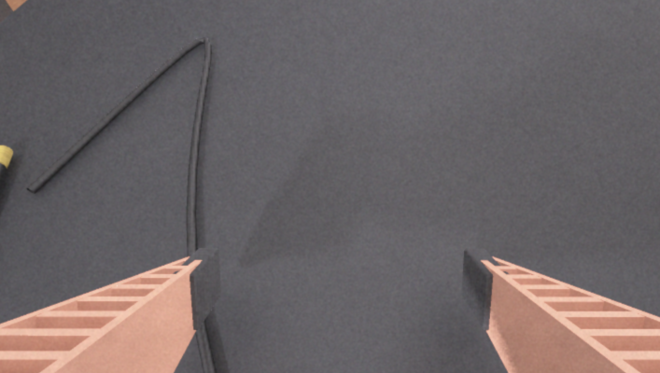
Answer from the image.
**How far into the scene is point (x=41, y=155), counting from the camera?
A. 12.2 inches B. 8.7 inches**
B. 8.7 inches

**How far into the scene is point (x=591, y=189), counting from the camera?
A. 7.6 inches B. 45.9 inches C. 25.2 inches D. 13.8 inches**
A. 7.6 inches

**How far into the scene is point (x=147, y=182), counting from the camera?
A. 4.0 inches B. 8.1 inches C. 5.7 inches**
B. 8.1 inches

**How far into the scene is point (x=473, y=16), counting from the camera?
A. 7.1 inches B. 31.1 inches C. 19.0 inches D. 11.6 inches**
D. 11.6 inches

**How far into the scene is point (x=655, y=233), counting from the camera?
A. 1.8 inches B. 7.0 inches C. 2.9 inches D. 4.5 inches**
B. 7.0 inches

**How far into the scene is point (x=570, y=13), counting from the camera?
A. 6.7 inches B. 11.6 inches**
B. 11.6 inches

